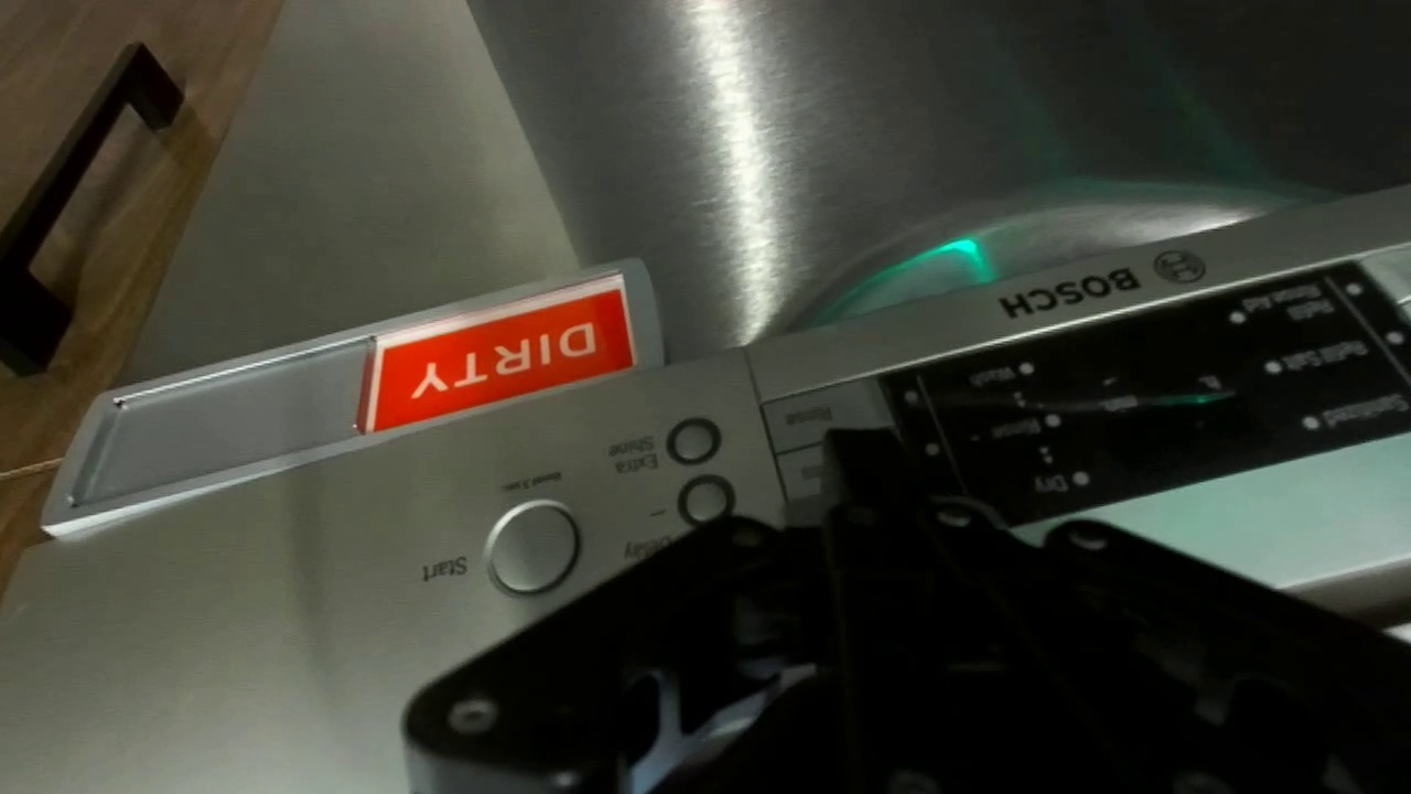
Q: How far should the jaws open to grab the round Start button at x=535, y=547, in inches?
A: I'd put it at 0.9in.
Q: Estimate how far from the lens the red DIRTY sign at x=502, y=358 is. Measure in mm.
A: Around 237mm.
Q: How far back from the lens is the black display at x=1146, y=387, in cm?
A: That's 18.7cm.
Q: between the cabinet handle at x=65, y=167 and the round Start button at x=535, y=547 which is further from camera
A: That would be the cabinet handle.
